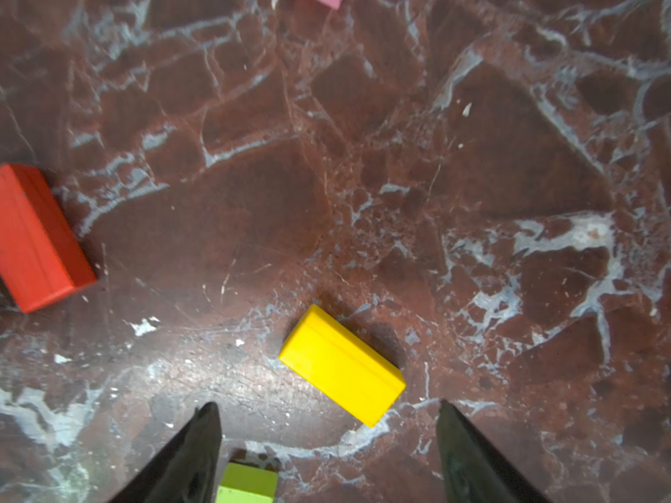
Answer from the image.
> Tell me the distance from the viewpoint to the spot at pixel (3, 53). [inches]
5.1 inches
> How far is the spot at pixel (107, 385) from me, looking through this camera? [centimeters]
15.3 centimeters
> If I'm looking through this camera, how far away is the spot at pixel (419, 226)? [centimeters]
14.7 centimeters
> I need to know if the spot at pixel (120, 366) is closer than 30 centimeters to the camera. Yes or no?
yes
